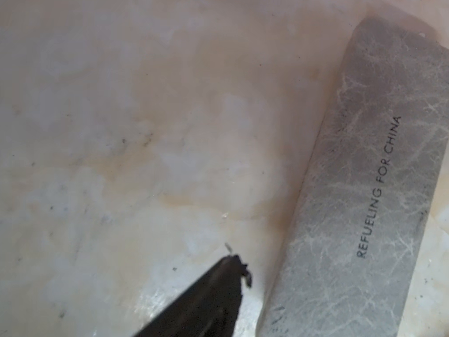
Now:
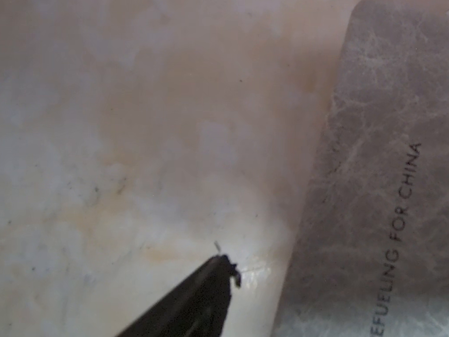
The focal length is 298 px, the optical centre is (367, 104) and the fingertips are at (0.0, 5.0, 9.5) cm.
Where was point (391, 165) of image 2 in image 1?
[380, 129]
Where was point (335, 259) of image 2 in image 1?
[338, 193]
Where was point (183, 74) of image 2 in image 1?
[213, 54]
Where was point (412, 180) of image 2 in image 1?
[393, 141]
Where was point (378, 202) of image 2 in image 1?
[370, 154]
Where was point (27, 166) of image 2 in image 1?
[58, 115]
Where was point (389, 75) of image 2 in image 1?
[383, 69]
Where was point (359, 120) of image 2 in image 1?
[361, 97]
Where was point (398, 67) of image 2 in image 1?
[389, 64]
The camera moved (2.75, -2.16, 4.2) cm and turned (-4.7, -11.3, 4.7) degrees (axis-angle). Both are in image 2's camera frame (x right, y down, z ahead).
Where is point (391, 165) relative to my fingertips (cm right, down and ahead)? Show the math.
Same point in image 1: (380, 129)
Lens distortion: small
Without the rotation = (380, 129) rotated by (4.7, 11.3, -4.7) degrees = (441, 101)
Shift in y = 101 - 165 = -64 px
Pixels from centre = 101 - 104 = -3 px
Depth = (focal length * move down - pixels from centre * move ahead) / shift = (298 * (-2.16) - (-3) * 4.2) / (-64) = (-643.68 - (-12.6)) / (-64) = -631.08 / (-64) = 9.9 cm
Right of the camera = (x - centre x) * depth / focal length = (391 - 367) * 9.9 / 298 = 0.8 cm
Down from the camera = (y - centre y) * depth / focal length = (165 - 104) * 9.9 / 298 = 2.0 cm
From the fingertips = (right, down, depth) - fingertips = (0.8, 2.0, 9.9) - (0.0, 5.0, 9.5) = (0.8, -3.0, 0.4) cm
Would closing now pinch that exact spot? no
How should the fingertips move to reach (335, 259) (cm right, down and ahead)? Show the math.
Same point in image 1: (338, 193)
Lens distortion: small
Without the rotation = (338, 193) rotated by (4.7, 11.3, -4.7) degrees = (403, 167)
Shift in y = 167 - 259 = -92 px
Pixels from centre = 167 - 104 = 63 px
Depth = (focal length * move down - pixels from centre * move ahead) / shift = (298 * (-2.16) - 63 * 4.2) / (-92) = (-643.68 - 264.6) / (-92) = -908.28 / (-92) = 9.9 cm
Right of the camera ~ -1.0 cm
Down from the camera ~ 4.8 cm
From the fingertips = (right, down, depth) - fingertips = (-1.0, 4.8, 9.9) - (0.0, 5.0, 9.5) = (-1.0, -0.2, 0.4) cm
Would closing now pinch that exact spot? yes
